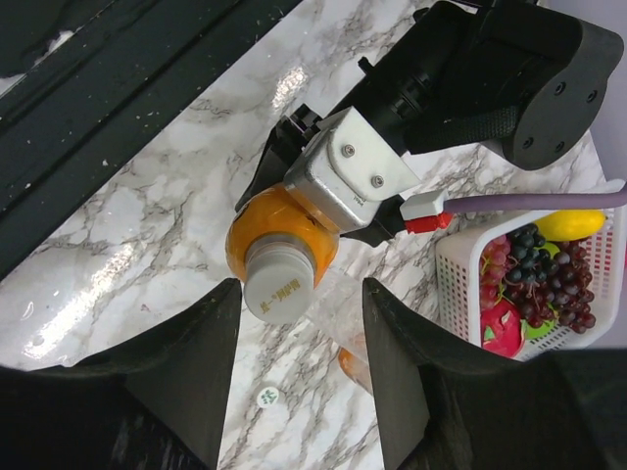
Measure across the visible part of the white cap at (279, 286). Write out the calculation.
True size ≈ 3.5 cm
Endpoints: (279, 244), (279, 323)
Size in the image = 323 - 244 = 79 px
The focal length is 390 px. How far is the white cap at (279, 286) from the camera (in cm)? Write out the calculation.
Depth = focal length · true size / size in the image = 390 · 3.5 / 79 = 17.3 cm
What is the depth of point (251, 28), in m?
0.387
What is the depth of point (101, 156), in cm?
34.9
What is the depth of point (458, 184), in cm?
56.1
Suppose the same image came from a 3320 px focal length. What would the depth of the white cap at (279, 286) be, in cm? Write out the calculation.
Depth = focal length · true size / size in the image = 3320 · 3.5 / 79 = 147.1 cm
